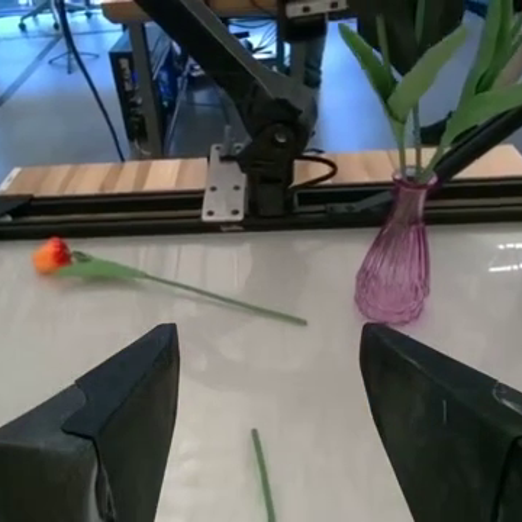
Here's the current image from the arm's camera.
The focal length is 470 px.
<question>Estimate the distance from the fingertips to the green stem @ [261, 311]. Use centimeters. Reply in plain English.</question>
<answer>Straight-line range from the fingertips to the green stem @ [261, 311]: 36.5 centimeters.</answer>
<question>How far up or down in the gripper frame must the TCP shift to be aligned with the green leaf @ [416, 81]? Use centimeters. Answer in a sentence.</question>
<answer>For the arm to point straight at the green leaf @ [416, 81], its up/down shift in gripper coordinates is 6.4 centimeters up.</answer>
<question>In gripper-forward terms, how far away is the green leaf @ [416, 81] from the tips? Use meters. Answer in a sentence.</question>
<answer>Moving straight along its axis, the tool tip reaches the level of the green leaf @ [416, 81] after 0.227 meters.</answer>
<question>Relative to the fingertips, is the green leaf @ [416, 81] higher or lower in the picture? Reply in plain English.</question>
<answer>In the picture, the green leaf @ [416, 81] appears higher than the fingertips.</answer>
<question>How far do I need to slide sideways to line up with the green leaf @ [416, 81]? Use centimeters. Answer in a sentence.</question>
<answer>I need to move sideways to line up with the green leaf @ [416, 81], and the move is 11.2 centimeters right.</answer>
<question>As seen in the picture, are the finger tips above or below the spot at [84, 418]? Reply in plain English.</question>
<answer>The finger tips appear above the spot at [84, 418] in the picture.</answer>
